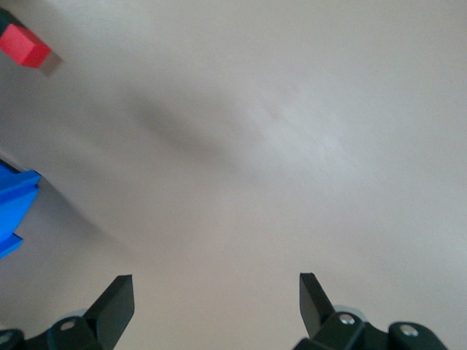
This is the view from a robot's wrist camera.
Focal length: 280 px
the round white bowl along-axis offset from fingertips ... Round white bowl not visible.
